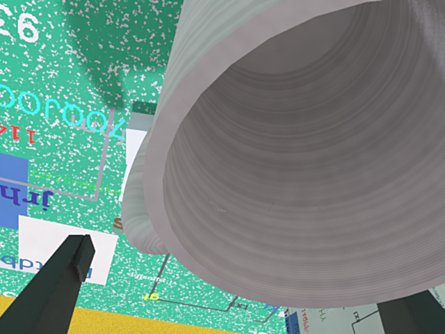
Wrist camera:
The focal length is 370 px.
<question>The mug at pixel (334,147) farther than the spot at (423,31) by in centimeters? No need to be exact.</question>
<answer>2 cm</answer>
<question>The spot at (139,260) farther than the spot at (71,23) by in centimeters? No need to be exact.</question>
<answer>11 cm</answer>
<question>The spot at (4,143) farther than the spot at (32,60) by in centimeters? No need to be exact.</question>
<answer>3 cm</answer>
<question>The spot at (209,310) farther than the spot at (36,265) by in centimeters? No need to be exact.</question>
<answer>4 cm</answer>
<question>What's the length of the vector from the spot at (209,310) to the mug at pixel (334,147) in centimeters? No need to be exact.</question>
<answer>23 cm</answer>
